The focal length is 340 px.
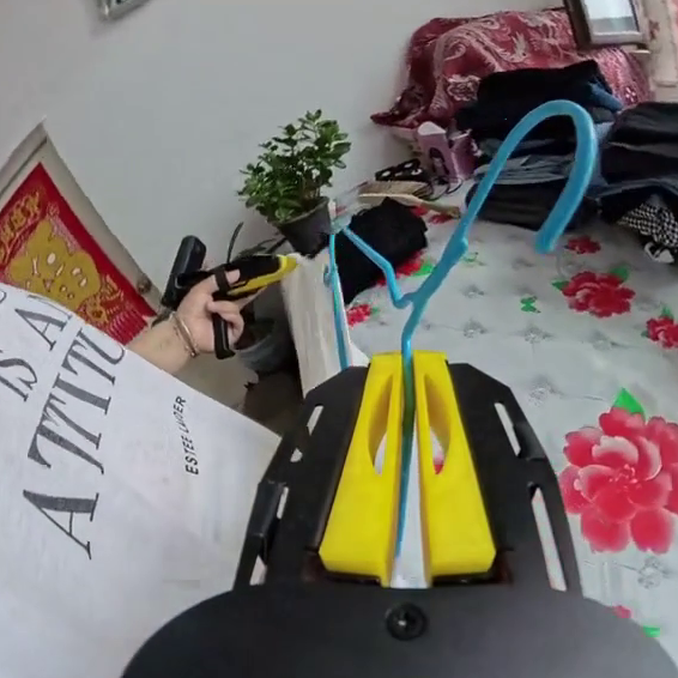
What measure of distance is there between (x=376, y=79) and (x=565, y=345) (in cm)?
151.6

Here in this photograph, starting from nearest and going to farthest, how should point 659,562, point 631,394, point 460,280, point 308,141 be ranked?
point 659,562, point 631,394, point 460,280, point 308,141

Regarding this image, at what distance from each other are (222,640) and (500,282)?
0.765 meters

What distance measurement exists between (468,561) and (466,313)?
0.656m

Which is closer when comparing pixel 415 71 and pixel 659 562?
pixel 659 562

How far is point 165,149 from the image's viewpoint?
1286 millimetres

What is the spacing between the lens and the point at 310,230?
115.6 cm

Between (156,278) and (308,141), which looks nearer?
(308,141)

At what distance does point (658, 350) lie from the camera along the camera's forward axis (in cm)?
38.3

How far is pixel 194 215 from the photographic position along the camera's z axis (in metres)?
1.469

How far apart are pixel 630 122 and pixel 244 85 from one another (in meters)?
1.436

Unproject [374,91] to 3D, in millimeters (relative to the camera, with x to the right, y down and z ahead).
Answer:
(129, -1175, 1360)

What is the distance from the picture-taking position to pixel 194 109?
1.225 m

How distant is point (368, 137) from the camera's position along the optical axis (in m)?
1.462

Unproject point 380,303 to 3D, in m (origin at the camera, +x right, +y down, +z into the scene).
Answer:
(0.100, -0.087, 0.819)

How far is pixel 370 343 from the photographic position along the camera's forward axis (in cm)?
72.3

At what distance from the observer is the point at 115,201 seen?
134.1cm

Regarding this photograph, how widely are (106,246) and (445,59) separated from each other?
1.792 m

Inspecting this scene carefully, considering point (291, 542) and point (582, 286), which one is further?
point (582, 286)

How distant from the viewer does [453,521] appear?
0.195ft

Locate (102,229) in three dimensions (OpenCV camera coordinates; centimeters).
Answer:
(-121.9, -56.3, 146.2)

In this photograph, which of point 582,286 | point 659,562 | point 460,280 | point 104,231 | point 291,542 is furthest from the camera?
point 104,231

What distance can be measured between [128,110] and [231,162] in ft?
1.804
